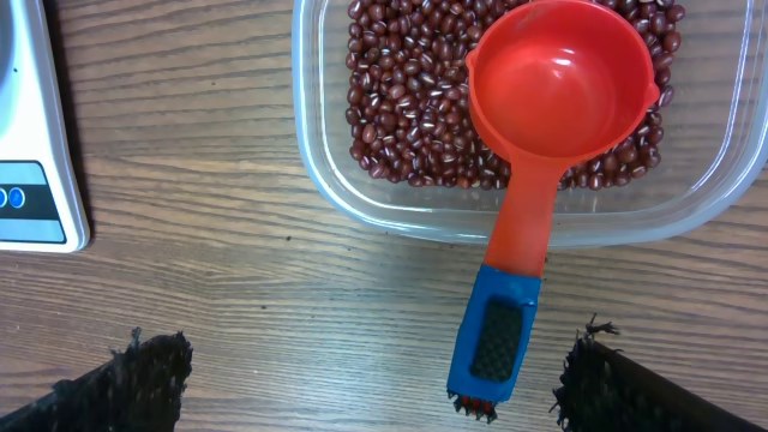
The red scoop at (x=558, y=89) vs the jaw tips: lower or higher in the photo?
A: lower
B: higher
B
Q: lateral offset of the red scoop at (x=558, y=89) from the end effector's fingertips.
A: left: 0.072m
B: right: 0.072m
B
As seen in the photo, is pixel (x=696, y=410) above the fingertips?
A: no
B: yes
A
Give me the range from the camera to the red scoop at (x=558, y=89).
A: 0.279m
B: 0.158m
B
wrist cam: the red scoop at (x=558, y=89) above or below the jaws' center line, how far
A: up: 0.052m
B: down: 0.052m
A
